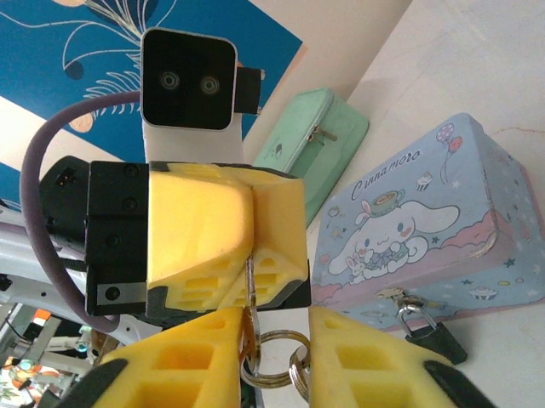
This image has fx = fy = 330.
Prompt: Please tell me the depth of the spot at (x=92, y=172) as seen from the camera. In centimeters, please. Just the number.
Response: 14.0

Prompt: For this image, determine the depth of the spot at (x=392, y=366). In centimeters, please. Just the number.
Response: 6.3

Prompt: What's the camera depth reading for the spot at (x=111, y=234), in centimeters? Just the number.
Response: 14.3

